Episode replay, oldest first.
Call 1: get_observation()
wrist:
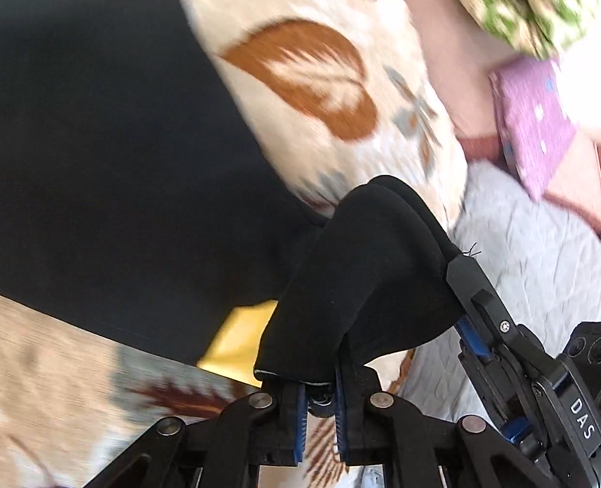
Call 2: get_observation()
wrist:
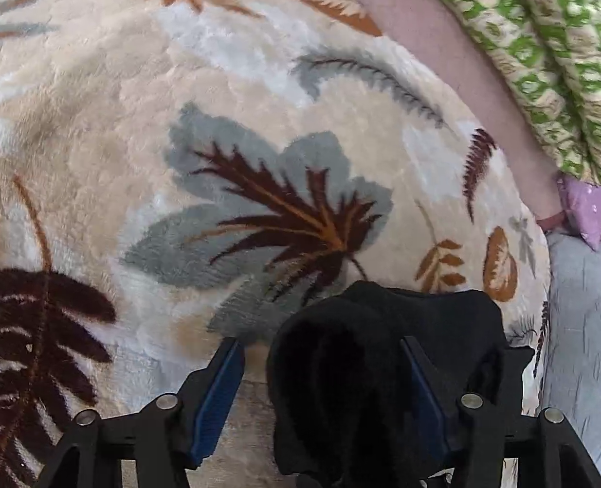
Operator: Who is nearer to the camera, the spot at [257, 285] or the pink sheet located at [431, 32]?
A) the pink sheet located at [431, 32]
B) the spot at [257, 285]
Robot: B)
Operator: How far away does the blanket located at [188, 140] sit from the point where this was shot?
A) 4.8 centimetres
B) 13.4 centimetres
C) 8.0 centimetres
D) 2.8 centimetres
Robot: B)
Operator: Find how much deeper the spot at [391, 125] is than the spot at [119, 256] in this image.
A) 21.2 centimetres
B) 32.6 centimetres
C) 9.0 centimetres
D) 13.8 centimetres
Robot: D)
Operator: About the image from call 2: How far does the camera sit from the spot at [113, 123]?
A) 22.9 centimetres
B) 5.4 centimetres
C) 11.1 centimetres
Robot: C)
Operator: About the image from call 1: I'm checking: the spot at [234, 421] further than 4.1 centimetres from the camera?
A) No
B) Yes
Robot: B)
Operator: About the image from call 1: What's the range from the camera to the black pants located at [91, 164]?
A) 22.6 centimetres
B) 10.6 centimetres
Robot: B)
